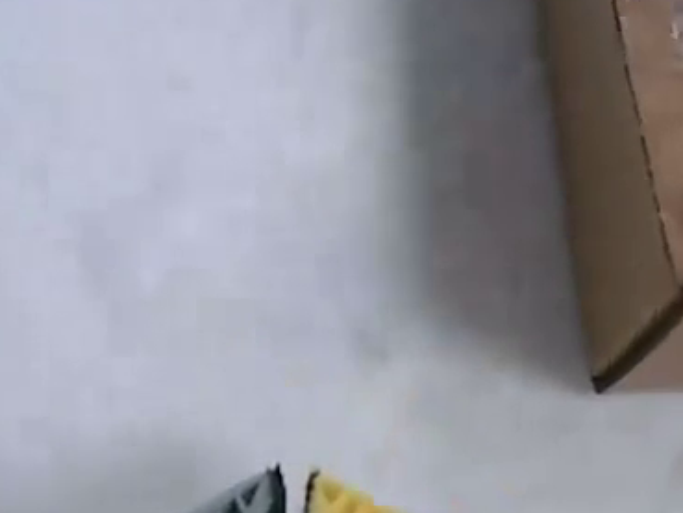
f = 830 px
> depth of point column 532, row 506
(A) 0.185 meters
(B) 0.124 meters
(A) 0.185 meters
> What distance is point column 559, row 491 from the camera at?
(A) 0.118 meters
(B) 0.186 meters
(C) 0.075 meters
(B) 0.186 meters
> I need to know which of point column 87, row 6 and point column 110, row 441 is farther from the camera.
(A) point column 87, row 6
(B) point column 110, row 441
(A) point column 87, row 6
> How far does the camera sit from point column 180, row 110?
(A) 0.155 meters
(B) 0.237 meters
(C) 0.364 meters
(B) 0.237 meters
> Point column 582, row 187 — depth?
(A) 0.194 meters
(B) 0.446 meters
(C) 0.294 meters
(A) 0.194 meters
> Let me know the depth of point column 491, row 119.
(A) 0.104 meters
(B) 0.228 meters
(B) 0.228 meters
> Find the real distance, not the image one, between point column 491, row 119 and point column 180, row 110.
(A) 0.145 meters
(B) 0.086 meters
(B) 0.086 meters
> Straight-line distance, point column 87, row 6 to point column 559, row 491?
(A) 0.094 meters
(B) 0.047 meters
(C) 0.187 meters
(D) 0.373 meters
(C) 0.187 meters
